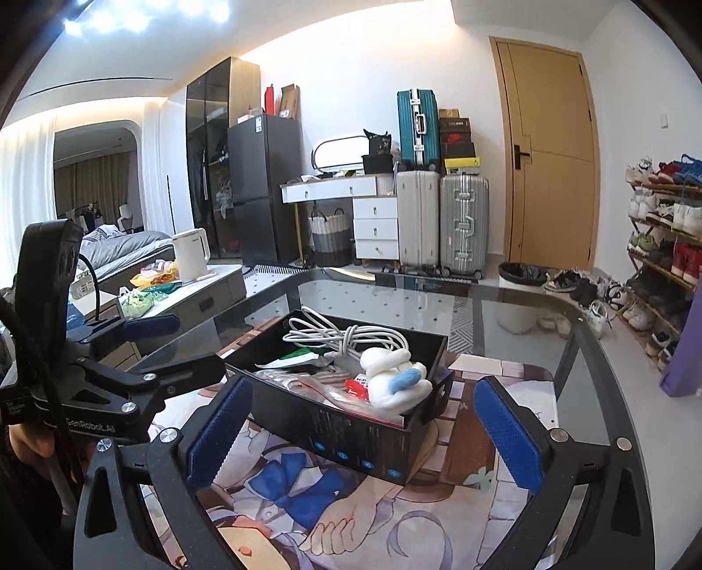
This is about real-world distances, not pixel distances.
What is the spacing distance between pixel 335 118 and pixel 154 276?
2065 millimetres

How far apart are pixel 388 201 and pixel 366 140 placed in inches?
27.99

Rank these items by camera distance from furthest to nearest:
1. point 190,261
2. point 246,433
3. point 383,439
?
point 190,261 → point 246,433 → point 383,439

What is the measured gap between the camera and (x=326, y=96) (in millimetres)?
1999

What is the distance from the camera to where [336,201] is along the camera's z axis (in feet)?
8.041

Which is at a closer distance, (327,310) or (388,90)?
(327,310)

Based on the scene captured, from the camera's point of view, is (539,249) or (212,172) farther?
(212,172)

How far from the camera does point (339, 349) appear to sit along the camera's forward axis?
0.254m

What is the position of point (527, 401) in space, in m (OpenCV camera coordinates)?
(0.178, 0.107, 0.241)

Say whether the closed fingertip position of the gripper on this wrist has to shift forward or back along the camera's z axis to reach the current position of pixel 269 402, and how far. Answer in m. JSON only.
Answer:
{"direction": "forward", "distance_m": 0.072}

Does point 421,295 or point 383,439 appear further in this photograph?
point 421,295

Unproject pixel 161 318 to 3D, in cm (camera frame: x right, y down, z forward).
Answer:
(-18.0, 1.3, 18.8)

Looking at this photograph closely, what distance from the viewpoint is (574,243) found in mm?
1834

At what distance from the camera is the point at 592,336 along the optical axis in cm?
34.0

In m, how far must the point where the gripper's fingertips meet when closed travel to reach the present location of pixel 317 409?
0.066

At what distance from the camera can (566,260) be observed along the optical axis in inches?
75.83

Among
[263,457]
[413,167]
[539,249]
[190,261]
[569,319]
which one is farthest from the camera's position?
[539,249]

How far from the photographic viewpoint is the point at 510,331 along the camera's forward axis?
38.9 cm

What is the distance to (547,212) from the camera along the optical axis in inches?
72.30

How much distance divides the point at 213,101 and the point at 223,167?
0.825 metres

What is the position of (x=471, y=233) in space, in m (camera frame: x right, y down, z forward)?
(0.732, -0.480, 1.707)

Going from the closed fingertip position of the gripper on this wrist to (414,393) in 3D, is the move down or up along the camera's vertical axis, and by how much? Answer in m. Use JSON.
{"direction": "down", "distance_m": 0.021}

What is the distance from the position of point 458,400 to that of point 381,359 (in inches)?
5.07

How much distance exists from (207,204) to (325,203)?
139.0cm

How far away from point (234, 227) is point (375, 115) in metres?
1.778

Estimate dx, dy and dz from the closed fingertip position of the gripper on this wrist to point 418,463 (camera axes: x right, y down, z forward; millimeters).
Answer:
(44, 98, 67)

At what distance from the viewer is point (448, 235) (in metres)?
1.791
